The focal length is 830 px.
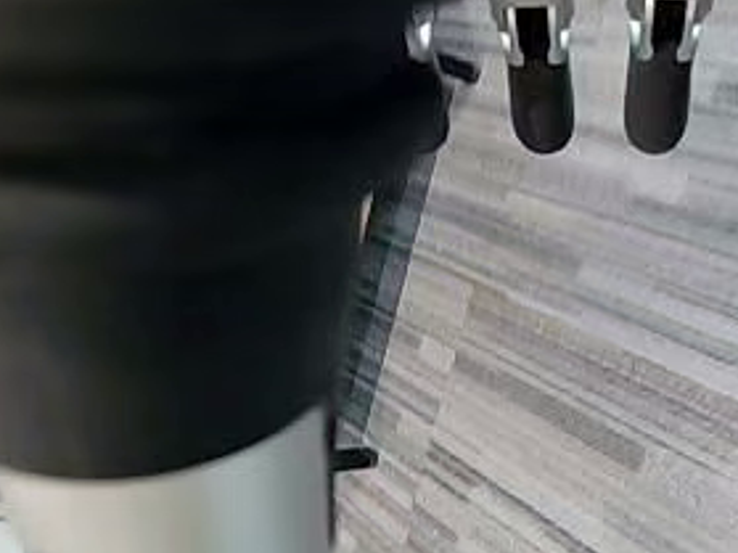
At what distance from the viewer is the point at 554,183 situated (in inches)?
35.13

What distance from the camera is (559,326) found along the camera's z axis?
33.92 inches

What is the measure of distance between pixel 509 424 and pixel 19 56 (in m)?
0.887

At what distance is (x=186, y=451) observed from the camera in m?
0.064

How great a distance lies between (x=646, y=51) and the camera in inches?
6.19

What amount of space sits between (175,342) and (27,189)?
13 mm

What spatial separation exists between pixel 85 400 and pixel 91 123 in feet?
0.064

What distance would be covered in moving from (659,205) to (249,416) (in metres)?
0.777

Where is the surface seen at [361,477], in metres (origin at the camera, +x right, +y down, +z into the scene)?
(-0.006, 0.266, 1.103)

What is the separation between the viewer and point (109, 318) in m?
0.059

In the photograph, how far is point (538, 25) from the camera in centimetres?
14.4

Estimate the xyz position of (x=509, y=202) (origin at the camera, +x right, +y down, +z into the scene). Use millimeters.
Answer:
(164, -86, 943)

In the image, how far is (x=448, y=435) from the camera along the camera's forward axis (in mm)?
979

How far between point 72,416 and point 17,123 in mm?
20

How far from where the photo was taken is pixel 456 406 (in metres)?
0.975

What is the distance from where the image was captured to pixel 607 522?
78.4 cm

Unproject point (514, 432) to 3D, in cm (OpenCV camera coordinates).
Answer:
(16.3, 17.2, 89.5)
